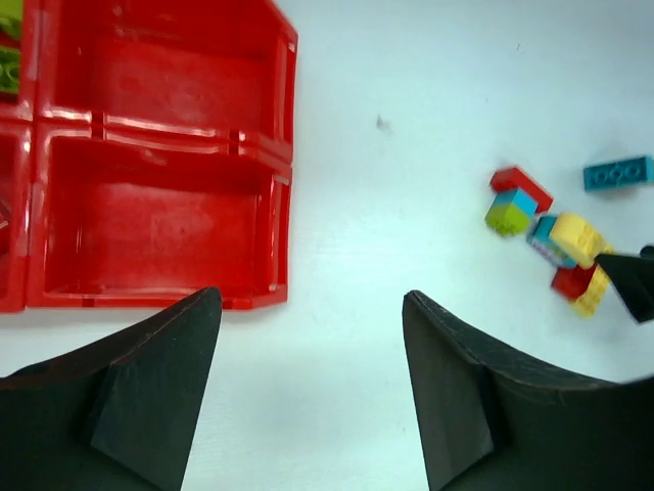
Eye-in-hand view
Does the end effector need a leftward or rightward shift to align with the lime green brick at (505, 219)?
right
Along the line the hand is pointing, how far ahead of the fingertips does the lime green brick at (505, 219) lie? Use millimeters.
212
